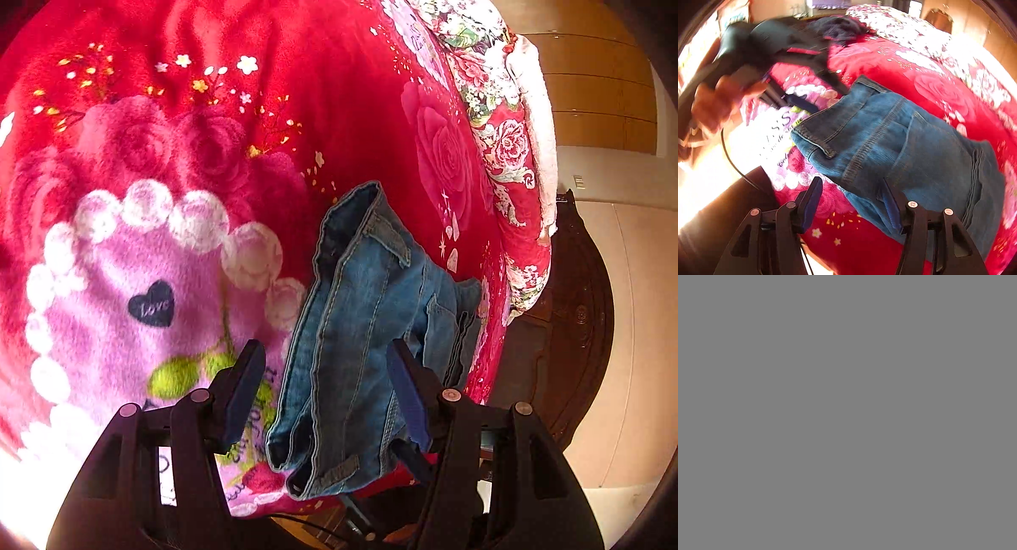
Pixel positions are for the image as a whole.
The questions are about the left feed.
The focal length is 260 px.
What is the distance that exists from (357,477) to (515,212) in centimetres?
76.6

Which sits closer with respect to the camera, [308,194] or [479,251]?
[308,194]

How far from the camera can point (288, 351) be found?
134 millimetres

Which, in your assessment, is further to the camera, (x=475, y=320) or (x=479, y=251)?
(x=479, y=251)

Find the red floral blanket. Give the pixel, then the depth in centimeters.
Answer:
(263, 127), 12.1 centimeters

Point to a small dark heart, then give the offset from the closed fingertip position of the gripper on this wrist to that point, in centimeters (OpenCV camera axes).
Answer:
(152, 303), offset (-6.7, -2.4, -4.6)

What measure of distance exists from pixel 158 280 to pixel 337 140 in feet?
0.460

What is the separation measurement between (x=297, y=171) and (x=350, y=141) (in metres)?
0.059

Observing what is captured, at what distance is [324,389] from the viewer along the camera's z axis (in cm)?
12.6

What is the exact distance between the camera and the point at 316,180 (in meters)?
0.150

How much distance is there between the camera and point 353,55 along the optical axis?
0.546 ft

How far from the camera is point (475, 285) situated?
14.11 inches

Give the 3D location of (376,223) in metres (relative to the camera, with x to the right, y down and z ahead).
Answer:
(0.028, -0.029, 0.140)

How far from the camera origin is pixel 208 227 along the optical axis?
4.03 inches

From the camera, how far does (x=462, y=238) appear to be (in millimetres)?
371

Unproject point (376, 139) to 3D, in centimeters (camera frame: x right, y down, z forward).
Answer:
(4.2, -11.4, 19.2)

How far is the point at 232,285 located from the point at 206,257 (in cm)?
1.7

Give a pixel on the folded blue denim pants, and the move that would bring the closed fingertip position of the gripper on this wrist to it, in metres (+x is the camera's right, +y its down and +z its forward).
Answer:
(369,322), offset (0.026, -0.008, 0.020)

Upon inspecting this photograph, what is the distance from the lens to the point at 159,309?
0.087 m

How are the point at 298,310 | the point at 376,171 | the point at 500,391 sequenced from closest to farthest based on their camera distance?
the point at 298,310 < the point at 376,171 < the point at 500,391
